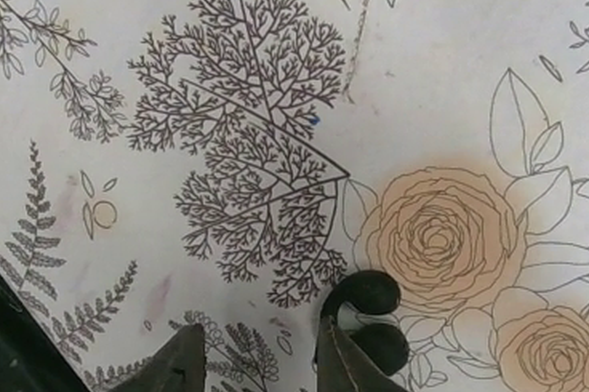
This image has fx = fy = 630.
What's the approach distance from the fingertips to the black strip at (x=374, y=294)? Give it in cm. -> 1.5 cm.
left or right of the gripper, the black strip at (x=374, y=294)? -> Right.
